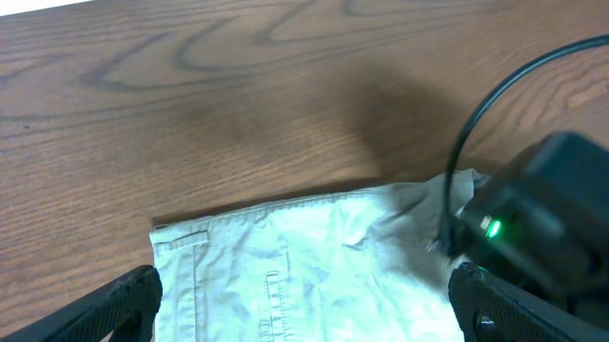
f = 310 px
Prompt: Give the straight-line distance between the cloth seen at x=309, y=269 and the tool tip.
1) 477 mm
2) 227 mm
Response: 2

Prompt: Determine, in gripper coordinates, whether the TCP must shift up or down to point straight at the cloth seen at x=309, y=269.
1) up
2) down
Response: 2

